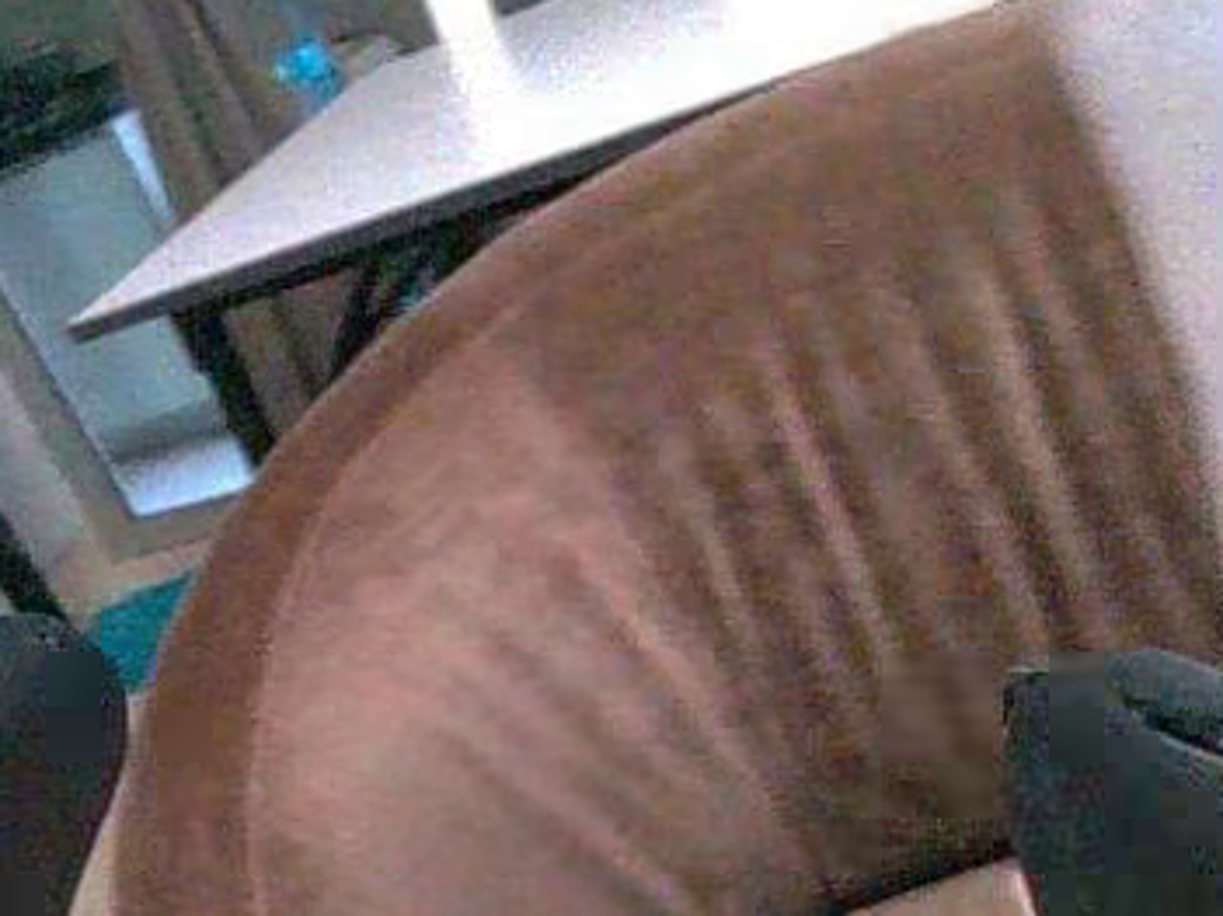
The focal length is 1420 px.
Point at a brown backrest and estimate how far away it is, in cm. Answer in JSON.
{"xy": [587, 663], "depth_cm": 63.9}
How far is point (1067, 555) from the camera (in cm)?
62.9
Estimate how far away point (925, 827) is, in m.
0.68
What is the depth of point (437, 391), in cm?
66.8
